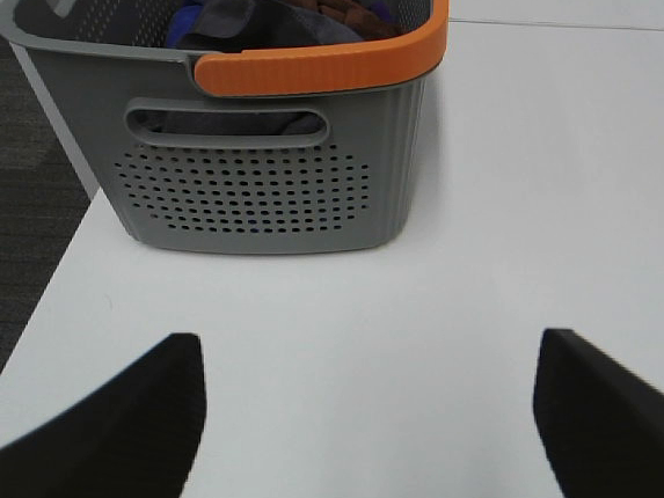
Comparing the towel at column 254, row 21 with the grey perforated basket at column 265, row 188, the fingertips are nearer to the grey perforated basket.
